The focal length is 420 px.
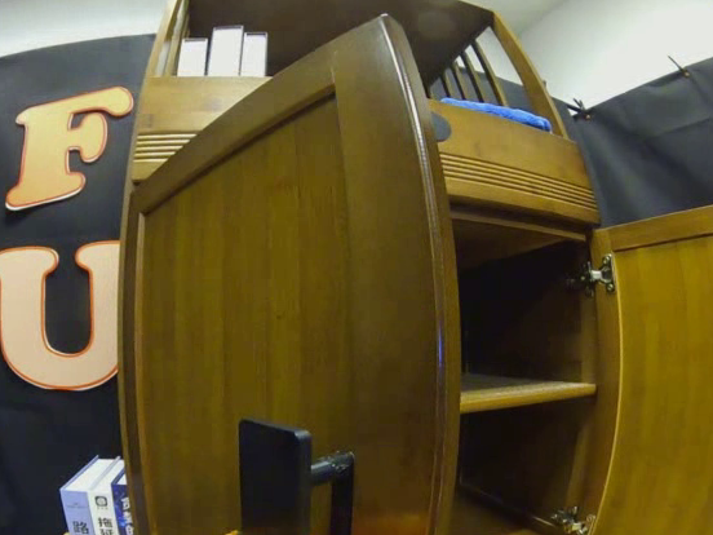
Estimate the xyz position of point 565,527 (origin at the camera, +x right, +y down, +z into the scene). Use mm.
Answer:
(336, 396, 434)

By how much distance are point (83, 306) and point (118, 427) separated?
27.5 cm

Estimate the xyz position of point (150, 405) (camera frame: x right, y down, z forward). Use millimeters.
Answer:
(-162, 122, 280)

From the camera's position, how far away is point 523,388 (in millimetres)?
480

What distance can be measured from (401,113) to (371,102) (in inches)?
0.75

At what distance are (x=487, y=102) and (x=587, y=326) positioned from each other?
0.503 meters

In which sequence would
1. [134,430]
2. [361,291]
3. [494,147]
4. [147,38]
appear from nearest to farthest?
1. [361,291]
2. [134,430]
3. [494,147]
4. [147,38]

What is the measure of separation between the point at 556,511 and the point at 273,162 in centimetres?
63.9

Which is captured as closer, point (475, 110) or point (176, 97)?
point (176, 97)

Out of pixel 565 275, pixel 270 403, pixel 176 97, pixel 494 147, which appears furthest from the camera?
pixel 565 275

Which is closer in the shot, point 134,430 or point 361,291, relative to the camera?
point 361,291

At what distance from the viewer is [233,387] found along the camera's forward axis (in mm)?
203

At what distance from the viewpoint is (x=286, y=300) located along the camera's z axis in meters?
0.183

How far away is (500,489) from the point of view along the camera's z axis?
0.618 m

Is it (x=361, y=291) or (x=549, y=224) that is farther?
(x=549, y=224)

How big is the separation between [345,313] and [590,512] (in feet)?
1.759

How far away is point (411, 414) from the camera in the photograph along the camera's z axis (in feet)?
0.404

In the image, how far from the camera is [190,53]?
0.488 metres

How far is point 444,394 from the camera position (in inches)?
4.65

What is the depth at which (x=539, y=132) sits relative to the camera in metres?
0.512

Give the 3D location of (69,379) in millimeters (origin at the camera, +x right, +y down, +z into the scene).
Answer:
(-534, 222, 608)

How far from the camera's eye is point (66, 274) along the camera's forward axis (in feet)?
2.085

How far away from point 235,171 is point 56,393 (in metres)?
0.701
